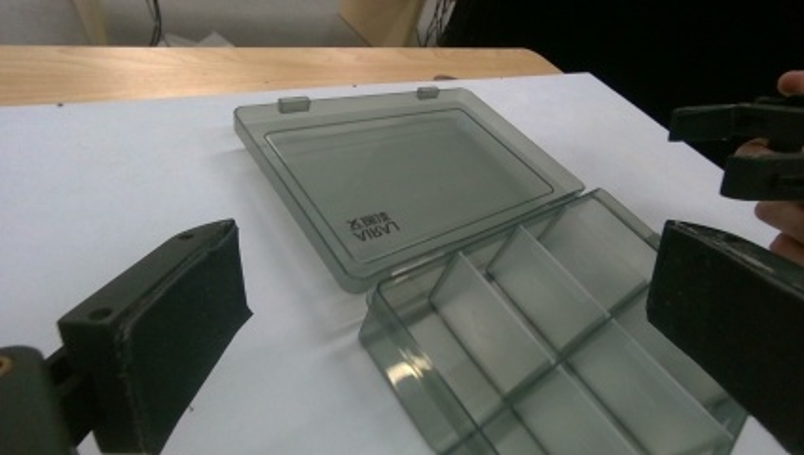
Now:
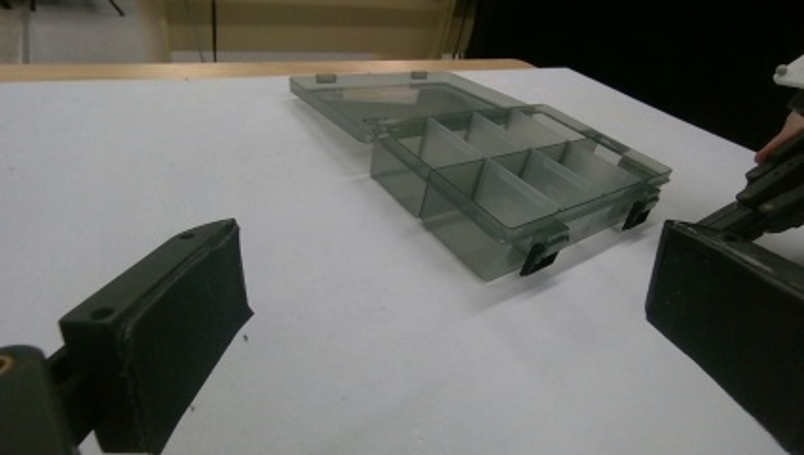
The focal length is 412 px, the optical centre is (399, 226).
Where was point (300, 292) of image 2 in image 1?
out of view
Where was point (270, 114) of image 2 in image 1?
[203, 189]
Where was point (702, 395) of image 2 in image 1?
out of view
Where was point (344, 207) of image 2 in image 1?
[318, 432]
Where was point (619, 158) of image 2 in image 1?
hidden
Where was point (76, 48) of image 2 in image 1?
out of view
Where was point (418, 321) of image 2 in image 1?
out of view
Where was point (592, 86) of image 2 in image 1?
[622, 108]
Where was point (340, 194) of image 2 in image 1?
[312, 395]
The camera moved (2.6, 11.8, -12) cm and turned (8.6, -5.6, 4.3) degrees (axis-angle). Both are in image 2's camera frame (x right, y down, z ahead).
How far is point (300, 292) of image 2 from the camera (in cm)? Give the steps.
In image 1: out of view, so can't triangulate
Estimated depth: about 20.6 cm
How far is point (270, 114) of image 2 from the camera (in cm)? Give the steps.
In image 1: (203, 189)
Lens distortion: small
With the camera's turn undone = (203, 189) rotated by (-8.6, 5.6, -4.3) degrees = (250, 264)
Disparity in y = 264 - 114 = 150 px
Pixels from centre = 264 - 226 = 38 px
Depth = (focal length * move down - pixels from centre * move ahead) / disparity = (412 * 11.8 - 38 * (-12)) / 150 = (4861.6 - (-456)) / 150 = 5317.6 / 150 = 35.5 cm
